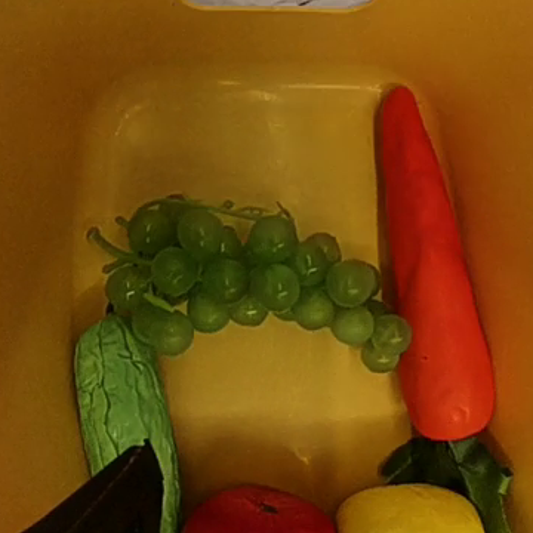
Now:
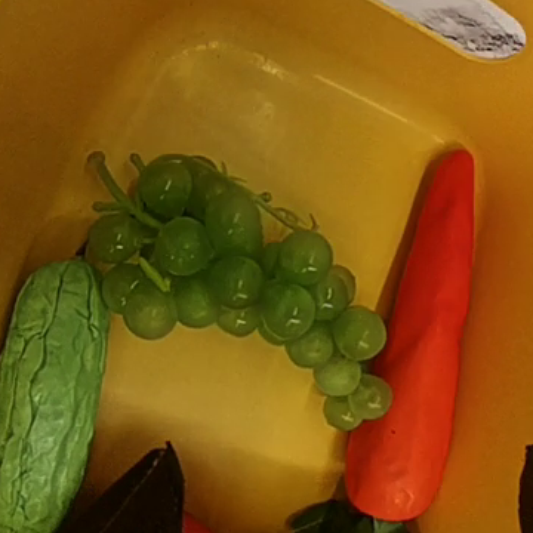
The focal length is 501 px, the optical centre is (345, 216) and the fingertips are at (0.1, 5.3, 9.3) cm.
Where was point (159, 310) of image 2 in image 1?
[174, 328]
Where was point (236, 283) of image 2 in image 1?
[223, 282]
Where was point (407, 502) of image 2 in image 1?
[465, 417]
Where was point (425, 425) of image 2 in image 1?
[453, 341]
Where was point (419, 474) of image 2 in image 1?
[466, 387]
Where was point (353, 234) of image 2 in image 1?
[330, 201]
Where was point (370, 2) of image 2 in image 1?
[237, 10]
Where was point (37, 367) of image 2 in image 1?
[105, 410]
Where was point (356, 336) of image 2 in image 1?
[344, 287]
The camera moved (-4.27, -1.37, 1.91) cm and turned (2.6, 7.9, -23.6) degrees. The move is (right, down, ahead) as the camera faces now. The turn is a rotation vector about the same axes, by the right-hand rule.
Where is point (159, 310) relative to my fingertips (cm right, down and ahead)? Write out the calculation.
Match in image 1: (174, 328)
Lens distortion: significant, but it mostly cancels in the depth
Corrected for the turn = (174, 328) rotated by (-2.6, -7.9, 23.6) degrees = (54, 261)
Parallax in x = 54 - 159 = -105 px
Pixels from centre = 54 - 345 = -291 px
Depth = (focal length * move right - pixels from centre * move ahead) / parallax = (501 * (-4.27) - (-291) * 1.91) / (-105) = (-2139.27 - (-555.81)) / (-105) = -1583.46 / (-105) = 15.1 cm
Right of the camera: about -5.9 cm
Down from the camera: about 3.0 cm
From the fingertips = (right, down, depth) - fingertips = (-5.9, 3.0, 15.1) - (0.1, 5.3, 9.3) = (-6.0, -2.3, 5.8) cm
If I closed now, would that point be between the fingertips? no
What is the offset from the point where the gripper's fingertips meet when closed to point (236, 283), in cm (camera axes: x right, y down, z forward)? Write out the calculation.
Match in image 1: (223, 282)
Lens distortion: small
Corrected for the turn = (223, 282) rotated by (-2.6, -7.9, 23.6) degrees = (126, 236)
Parallax in x = 126 - 236 = -110 px
Pixels from centre = 126 - 345 = -219 px
Depth = (focal length * move right - pixels from centre * move ahead) / parallax = (501 * (-4.27) - (-219) * 1.91) / (-110) = (-2139.27 - (-418.29)) / (-110) = -1720.98 / (-110) = 15.6 cm
Right of the camera = (x - centre x) * depth / focal length = (236 - 345) * 15.6 / 501 = -3.4 cm
Down from the camera = (y - centre y) * depth / focal length = (283 - 216) * 15.6 / 501 = 2.1 cm
From the fingertips = (right, down, depth) - fingertips = (-3.4, 2.1, 15.6) - (0.1, 5.3, 9.3) = (-3.5, -3.2, 6.3) cm
If I closed now, would that point be between the fingertips? no
